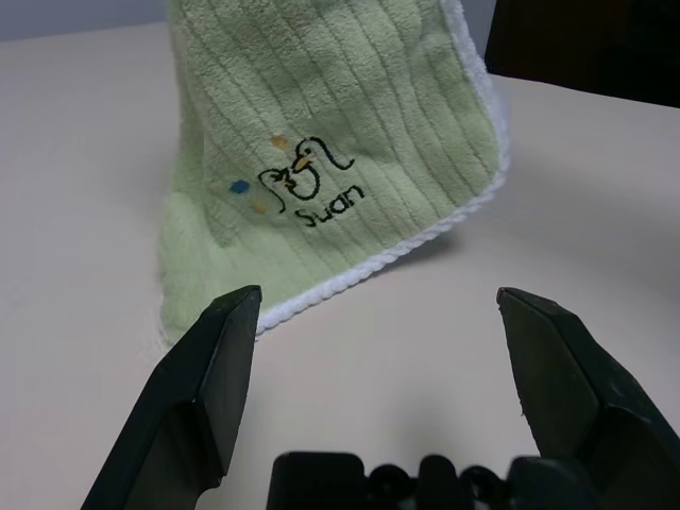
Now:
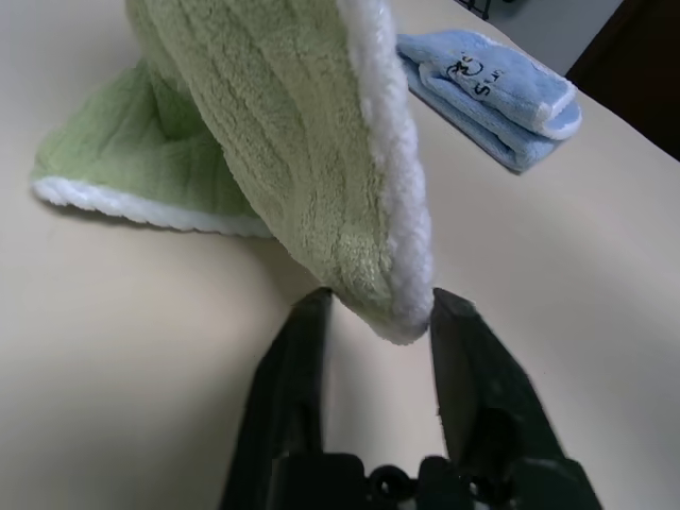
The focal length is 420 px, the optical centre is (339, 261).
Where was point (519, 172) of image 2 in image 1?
hidden
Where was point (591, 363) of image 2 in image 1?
[595, 303]
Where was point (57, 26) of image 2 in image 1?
[28, 217]
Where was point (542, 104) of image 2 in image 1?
hidden
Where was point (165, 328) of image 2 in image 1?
hidden
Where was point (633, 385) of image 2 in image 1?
[643, 306]
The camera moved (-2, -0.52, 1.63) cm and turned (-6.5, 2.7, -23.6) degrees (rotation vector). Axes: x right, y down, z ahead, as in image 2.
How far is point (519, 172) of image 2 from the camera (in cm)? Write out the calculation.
In image 1: hidden, so can't triangulate
Estimated depth: about 34.4 cm
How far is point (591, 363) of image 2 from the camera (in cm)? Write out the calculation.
In image 1: (595, 303)
Lens distortion: small
Corrected for the turn = (595, 303) rotated by (6.5, -2.7, 23.6) degrees = (538, 347)
Disparity in x = 538 - 591 = -53 px
Pixels from centre = 538 - 339 = 199 px
Depth = (focal length * move right - pixels from centre * move ahead) / disparity = (420 * (-2) - 199 * 1.63) / (-53) = (-840 - 324.37) / (-53) = -1164.37 / (-53) = 22.0 cm
